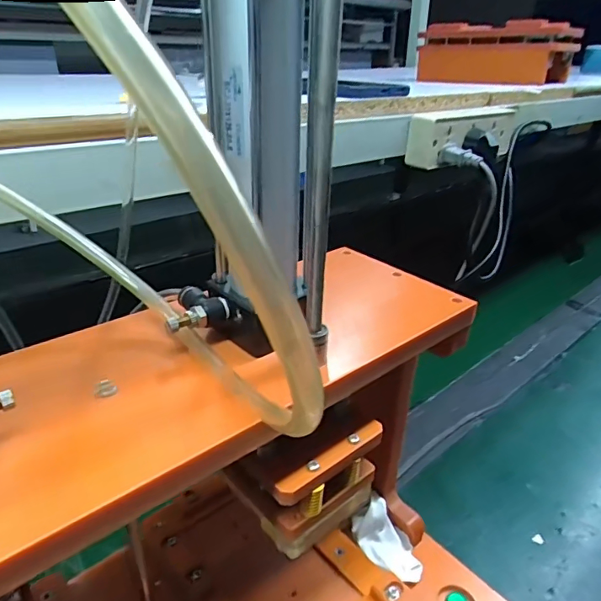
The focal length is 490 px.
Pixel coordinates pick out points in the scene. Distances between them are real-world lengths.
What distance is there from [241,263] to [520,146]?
202.1 cm

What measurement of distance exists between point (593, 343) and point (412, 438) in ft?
1.724

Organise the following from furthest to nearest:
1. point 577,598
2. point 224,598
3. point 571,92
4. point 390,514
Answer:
point 571,92 → point 577,598 → point 390,514 → point 224,598

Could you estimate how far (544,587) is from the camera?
52.5 centimetres

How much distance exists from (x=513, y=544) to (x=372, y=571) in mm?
307

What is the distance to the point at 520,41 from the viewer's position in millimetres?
795

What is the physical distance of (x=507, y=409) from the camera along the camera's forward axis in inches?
29.71

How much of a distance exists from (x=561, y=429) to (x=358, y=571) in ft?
1.757

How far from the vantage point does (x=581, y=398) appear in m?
0.815

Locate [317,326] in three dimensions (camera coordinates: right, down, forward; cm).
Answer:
(0.8, 1.3, 23.8)

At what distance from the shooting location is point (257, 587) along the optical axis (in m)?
0.354

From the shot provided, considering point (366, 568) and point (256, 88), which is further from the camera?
point (366, 568)

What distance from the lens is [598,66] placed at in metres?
1.405

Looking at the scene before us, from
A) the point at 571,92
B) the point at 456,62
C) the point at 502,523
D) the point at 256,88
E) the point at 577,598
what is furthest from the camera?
the point at 456,62

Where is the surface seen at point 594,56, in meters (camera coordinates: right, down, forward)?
(0.871, -0.722, 1.429)

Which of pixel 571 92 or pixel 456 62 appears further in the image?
pixel 456 62

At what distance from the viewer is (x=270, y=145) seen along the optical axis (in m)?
0.211

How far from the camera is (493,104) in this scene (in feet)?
1.923

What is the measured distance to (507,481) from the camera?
0.651 metres

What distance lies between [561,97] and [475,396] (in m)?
0.506

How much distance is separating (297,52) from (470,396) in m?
0.776

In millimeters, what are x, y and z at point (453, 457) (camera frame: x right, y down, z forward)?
(210, 216, 666)

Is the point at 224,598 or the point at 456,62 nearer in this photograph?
the point at 224,598
